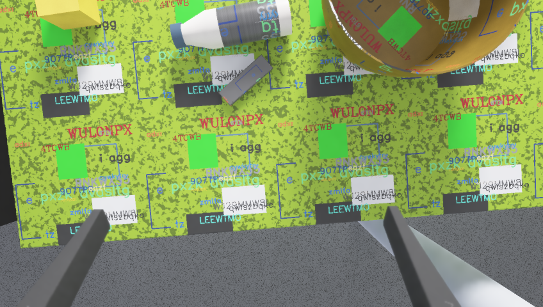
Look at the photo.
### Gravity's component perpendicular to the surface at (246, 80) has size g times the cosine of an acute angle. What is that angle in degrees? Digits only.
0

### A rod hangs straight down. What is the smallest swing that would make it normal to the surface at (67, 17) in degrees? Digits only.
90

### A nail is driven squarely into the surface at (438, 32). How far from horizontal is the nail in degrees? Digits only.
90

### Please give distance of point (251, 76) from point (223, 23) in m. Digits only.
0.075

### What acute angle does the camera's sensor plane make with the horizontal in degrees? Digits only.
4

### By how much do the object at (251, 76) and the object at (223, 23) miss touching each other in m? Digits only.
0.017

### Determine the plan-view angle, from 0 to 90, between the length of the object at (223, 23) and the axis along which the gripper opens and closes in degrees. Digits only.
10

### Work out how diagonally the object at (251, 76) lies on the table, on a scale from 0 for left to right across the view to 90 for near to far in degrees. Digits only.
41

